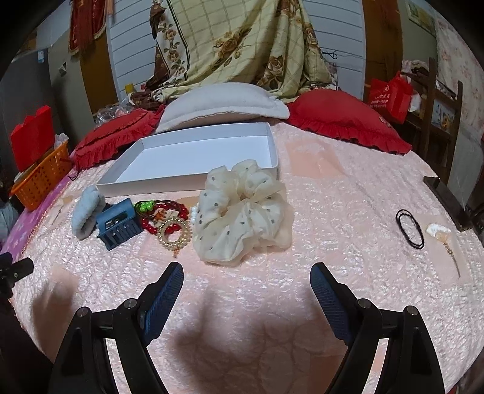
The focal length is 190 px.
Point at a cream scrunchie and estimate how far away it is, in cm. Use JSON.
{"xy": [244, 212], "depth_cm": 17.8}
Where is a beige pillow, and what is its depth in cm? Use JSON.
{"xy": [229, 101], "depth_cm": 42.9}
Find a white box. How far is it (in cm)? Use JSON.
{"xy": [177, 160], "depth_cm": 35.4}
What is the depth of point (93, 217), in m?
0.222
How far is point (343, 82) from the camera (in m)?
0.860
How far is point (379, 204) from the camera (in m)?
0.221
